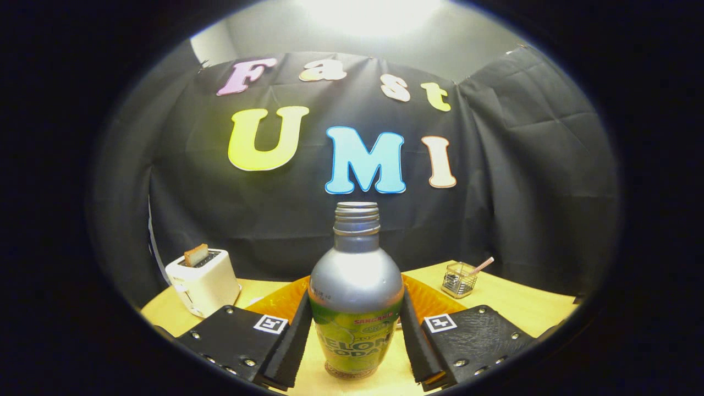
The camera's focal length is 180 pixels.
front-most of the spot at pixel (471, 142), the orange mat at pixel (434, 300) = orange mat at pixel (434, 300)
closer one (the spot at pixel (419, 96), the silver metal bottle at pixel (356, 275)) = silver metal bottle at pixel (356, 275)
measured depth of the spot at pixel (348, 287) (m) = 0.088
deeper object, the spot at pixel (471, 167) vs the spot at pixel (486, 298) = spot at pixel (471, 167)
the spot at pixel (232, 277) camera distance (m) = 0.356
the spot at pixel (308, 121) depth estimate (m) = 0.575
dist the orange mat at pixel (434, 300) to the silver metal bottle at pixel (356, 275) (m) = 0.056
